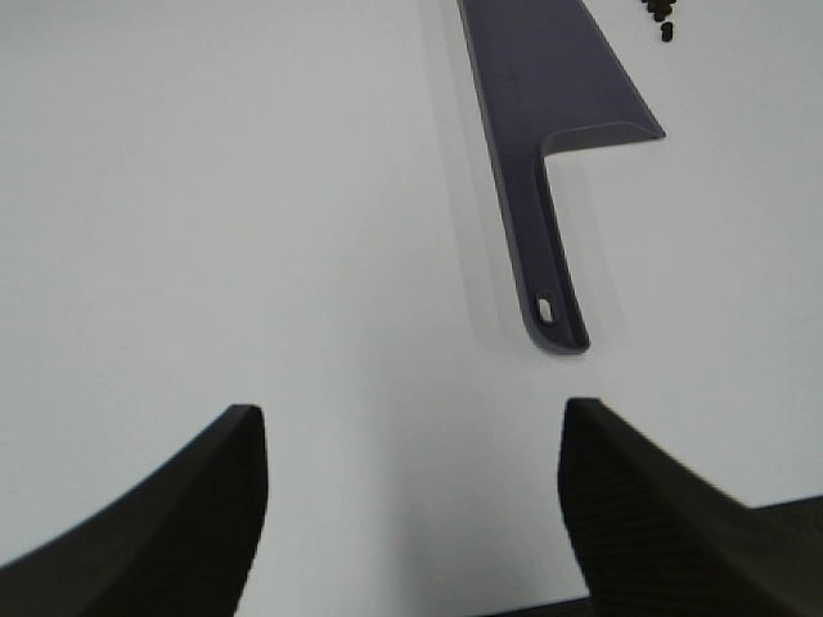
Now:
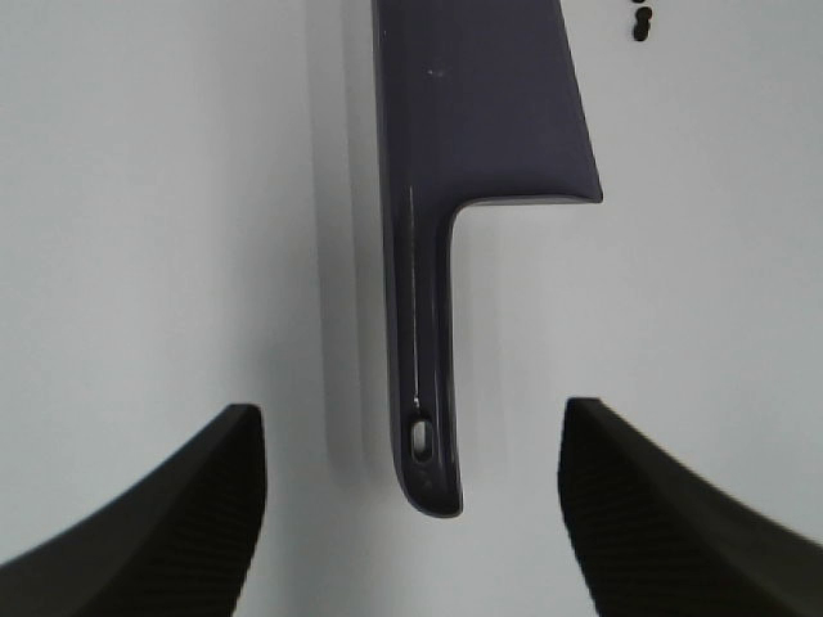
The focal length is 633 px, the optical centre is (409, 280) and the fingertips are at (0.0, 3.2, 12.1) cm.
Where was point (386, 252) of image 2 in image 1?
[496, 180]
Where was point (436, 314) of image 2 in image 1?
[545, 222]
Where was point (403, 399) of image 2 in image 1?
[527, 285]
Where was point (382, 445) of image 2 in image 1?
[515, 323]
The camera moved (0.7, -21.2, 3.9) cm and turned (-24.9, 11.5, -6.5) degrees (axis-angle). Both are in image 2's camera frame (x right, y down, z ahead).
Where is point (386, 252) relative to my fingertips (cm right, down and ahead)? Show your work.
In image 1: (496, 180)
Lens distortion: small
Without the rotation = (496, 180) rotated by (24.9, -11.5, 6.5) degrees = (401, -137)
Shift in y = -137 - 252 = -389 px
Pixels from centre = -137 - 280 = -417 px
Depth = (focal length * move down - pixels from centre * move ahead) / shift = (633 * (-21.2) - (-417) * 3.9) / (-389) = (-13419.6 - (-1626.3)) / (-389) = -11793.3 / (-389) = 30.3 cm
Right of the camera = (x - centre x) * depth / focal length = (386 - 409) * 30.3 / 633 = -1.1 cm
Down from the camera = (y - centre y) * depth / focal length = (252 - 280) * 30.3 / 633 = -1.3 cm
From the fingertips = (right, down, depth) - fingertips = (-1.1, -1.3, 30.3) - (0.0, 3.2, 12.1) = (-1.1, -4.5, 18.2) cm
Between the fingers? no
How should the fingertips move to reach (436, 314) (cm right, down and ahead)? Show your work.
In image 1: (545, 222)
Lens distortion: small
Without the rotation = (545, 222) rotated by (24.9, -11.5, 6.5) degrees = (448, -71)
Shift in y = -71 - 314 = -385 px
Pixels from centre = -71 - 280 = -351 px
Depth = (focal length * move down - pixels from centre * move ahead) / shift = (633 * (-21.2) - (-351) * 3.9) / (-385) = (-13419.6 - (-1368.9)) / (-385) = -12050.7 / (-385) = 31.3 cm
Right of the camera = (x - centre x) * depth / focal length = (436 - 409) * 31.3 / 633 = 1.3 cm
Down from the camera = (y - centre y) * depth / focal length = (314 - 280) * 31.3 / 633 = 1.7 cm
From the fingertips = (right, down, depth) - fingertips = (1.3, 1.7, 31.3) - (0.0, 3.2, 12.1) = (1.3, -1.5, 19.2) cm
Between the fingers? no
